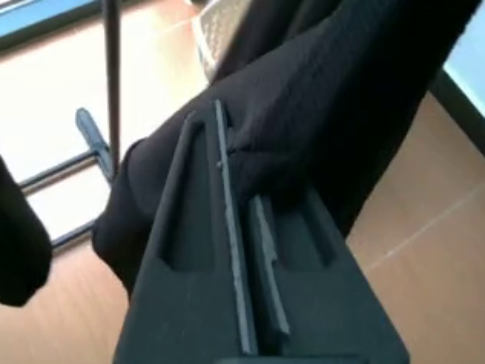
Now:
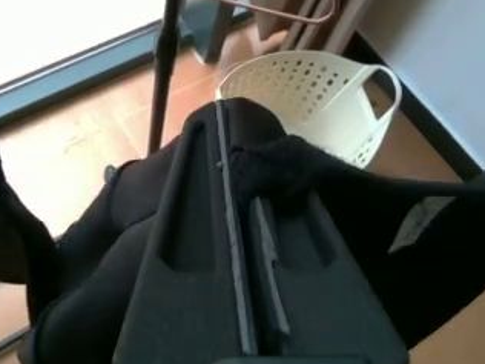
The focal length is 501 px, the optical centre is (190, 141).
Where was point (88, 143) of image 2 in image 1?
[63, 83]
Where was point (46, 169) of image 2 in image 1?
[13, 110]
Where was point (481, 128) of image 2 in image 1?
out of view
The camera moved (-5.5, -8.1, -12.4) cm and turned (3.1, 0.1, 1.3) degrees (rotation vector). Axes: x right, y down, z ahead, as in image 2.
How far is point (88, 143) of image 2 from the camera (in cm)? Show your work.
Same point in image 1: (63, 83)
Lens distortion: small
Without the rotation = (63, 83) rotated by (-3.1, -0.1, -1.3) degrees = (62, 113)
Parallax in y = 113 - 143 = -30 px
Pixels from centre = 113 - 141 = -28 px
Depth = (focal length * move down - pixels from centre * move ahead) / parallax = (501 * (-8.1) - (-28) * (-12.4)) / (-30) = (-4058.1 - 347.2) / (-30) = -4405.3 / (-30) = 146.8 cm
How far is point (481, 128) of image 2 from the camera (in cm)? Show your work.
Same point in image 1: out of view, so can't triangulate
Estimated depth ≈ 153.4 cm
